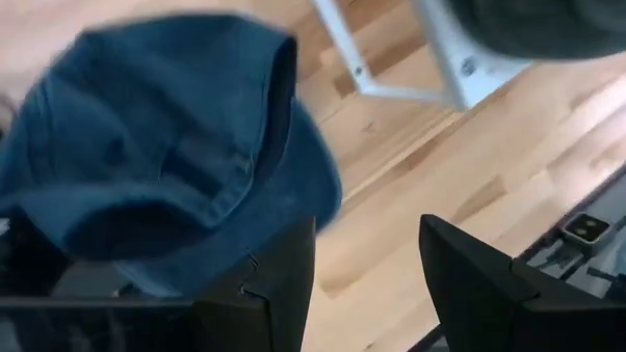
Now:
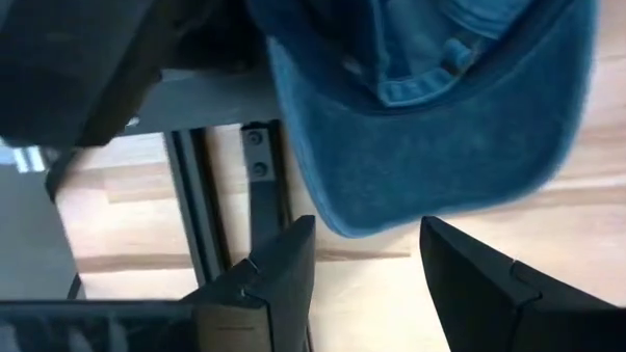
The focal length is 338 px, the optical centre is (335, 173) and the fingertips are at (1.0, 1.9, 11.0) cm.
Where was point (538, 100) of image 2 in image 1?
[307, 163]
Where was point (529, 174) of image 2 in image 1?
[331, 201]
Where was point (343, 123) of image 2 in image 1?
[193, 256]
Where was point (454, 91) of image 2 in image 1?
[255, 185]
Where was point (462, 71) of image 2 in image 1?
[252, 172]
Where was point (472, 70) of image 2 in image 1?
[257, 168]
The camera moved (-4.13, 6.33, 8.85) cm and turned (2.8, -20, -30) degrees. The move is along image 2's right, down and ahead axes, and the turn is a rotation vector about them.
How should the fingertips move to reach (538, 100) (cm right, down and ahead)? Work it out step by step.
Match in image 1: (307, 163)
Lens distortion: small
Without the rotation = (307, 163) rotated by (-2.8, 20, 30) degrees = (427, 197)
Disparity in x = 427 − 538 = -111 px
Pixels from centre = 427 − 335 = 92 px
Depth = (focal length × move right − pixels from centre × move ahead) / disparity = (338 × (-4.13) − 92 × 8.85) / (-111) = (-1395.94 − 814.2) / (-111) = -2210.14 / (-111) = 19.9 cm
Right of the camera ≈ 12.1 cm
Down from the camera ≈ -4.4 cm
Offset = (right, down, depth) − fingertips = (12.1, -4.4, 19.9) − (1.0, 1.9, 11.0) = (11.1, -6.3, 8.9) cm
Is that point where the fingertips would close? no
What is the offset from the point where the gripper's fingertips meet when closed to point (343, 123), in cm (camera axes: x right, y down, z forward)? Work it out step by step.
Match in image 1: (193, 256)
Lens distortion: small
Without the rotation = (193, 256) rotated by (-2.8, 20, 30) degrees = (289, 218)
Disparity in y = 218 − 123 = 95 px
Pixels from centre = 218 − 173 = 45 px
Depth = (focal length × move down − pixels from centre × move ahead) / disparity = (338 × 6.33 − 45 × 8.85) / 95 = (2139.54 − 398.25) / 95 = 1741.29 / 95 = 18.3 cm
Right of the camera = (x − centre x) × depth / focal length = (343 − 335) × 18.3 / 338 = 0.4 cm
Down from the camera = (y − centre y) × depth / focal length = (123 − 173) × 18.3 / 338 = -2.7 cm
Offset = (right, down, depth) − fingertips = (0.4, -2.7, 18.3) − (1.0, 1.9, 11.0) = (-0.6, -4.6, 7.3) cm
Is that point where the fingertips would close? no
